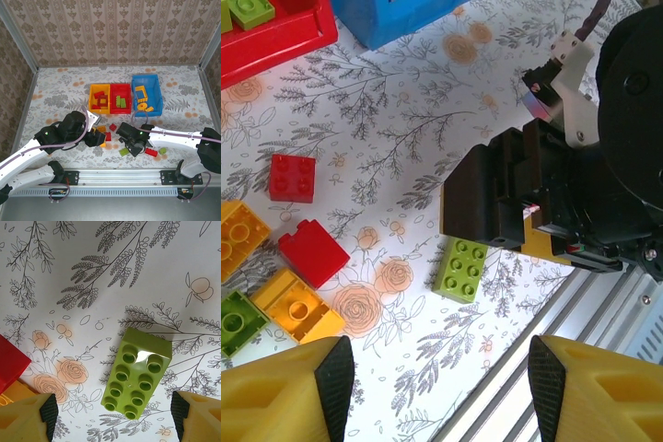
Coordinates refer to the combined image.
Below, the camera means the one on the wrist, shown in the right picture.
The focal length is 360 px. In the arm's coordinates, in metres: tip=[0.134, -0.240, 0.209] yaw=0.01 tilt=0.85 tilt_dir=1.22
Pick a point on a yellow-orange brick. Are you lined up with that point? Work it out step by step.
Yellow-orange brick: at (223, 240)
Where the gripper would land if lowered vertically: (344, 347)
Offset right in the picture: about -0.086 m
Offset up in the picture: about 0.068 m
Picture right, in the arm's axes = (cos(yaw), sin(yaw)) = (cos(0.01), sin(0.01)) = (1.000, 0.010)
Picture up, in the arm's axes = (-sin(yaw), cos(yaw)) = (-0.010, 1.000)
Move = offset right * picture right + offset up * picture up = -0.086 * (1.000, 0.010) + 0.068 * (-0.010, 1.000) = (-0.087, 0.067) m
Target = tip + move = (0.134, -0.240) + (-0.087, 0.067) = (0.047, -0.173) m
Distance to move = sqrt((-0.087)^2 + 0.067^2) = 0.110 m
Lined up (within 0.02 m)? 0.110 >= 0.02, so no
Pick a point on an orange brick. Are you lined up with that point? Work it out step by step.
Orange brick: at (298, 306)
Where the gripper would land if lowered vertically: (344, 347)
Offset right in the picture: about -0.036 m
Offset up in the picture: about 0.027 m
Picture right, in the arm's axes = (cos(yaw), sin(yaw)) = (cos(0.01), sin(0.01)) = (1.000, 0.010)
Picture up, in the arm's axes = (-sin(yaw), cos(yaw)) = (-0.010, 1.000)
Move = offset right * picture right + offset up * picture up = -0.036 * (1.000, 0.010) + 0.027 * (-0.010, 1.000) = (-0.036, 0.027) m
Target = tip + move = (0.134, -0.240) + (-0.036, 0.027) = (0.098, -0.213) m
Distance to move = sqrt((-0.036)^2 + 0.027^2) = 0.045 m
Lined up (within 0.02 m)? 0.045 >= 0.02, so no
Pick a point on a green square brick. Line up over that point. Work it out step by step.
Green square brick: at (231, 322)
Where the gripper would land if lowered vertically: (344, 347)
Offset right in the picture: about -0.075 m
Offset up in the picture: about 0.016 m
Picture right, in the arm's axes = (cos(yaw), sin(yaw)) = (cos(0.01), sin(0.01)) = (1.000, 0.010)
Picture up, in the arm's axes = (-sin(yaw), cos(yaw)) = (-0.010, 1.000)
Move = offset right * picture right + offset up * picture up = -0.075 * (1.000, 0.010) + 0.016 * (-0.010, 1.000) = (-0.075, 0.015) m
Target = tip + move = (0.134, -0.240) + (-0.075, 0.015) = (0.059, -0.225) m
Distance to move = sqrt((-0.075)^2 + 0.015^2) = 0.076 m
Lined up before the move (within 0.02 m)? 0.076 >= 0.02, so no
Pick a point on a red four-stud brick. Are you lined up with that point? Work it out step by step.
Red four-stud brick: at (291, 177)
Where the gripper would land if lowered vertically: (344, 347)
Offset right in the picture: about -0.050 m
Offset up in the picture: about 0.122 m
Picture right, in the arm's axes = (cos(yaw), sin(yaw)) = (cos(0.01), sin(0.01)) = (1.000, 0.010)
Picture up, in the arm's axes = (-sin(yaw), cos(yaw)) = (-0.010, 1.000)
Move = offset right * picture right + offset up * picture up = -0.050 * (1.000, 0.010) + 0.122 * (-0.010, 1.000) = (-0.051, 0.121) m
Target = tip + move = (0.134, -0.240) + (-0.051, 0.121) = (0.083, -0.119) m
Distance to move = sqrt((-0.051)^2 + 0.121^2) = 0.131 m
Lined up (within 0.02 m)? 0.131 >= 0.02, so no
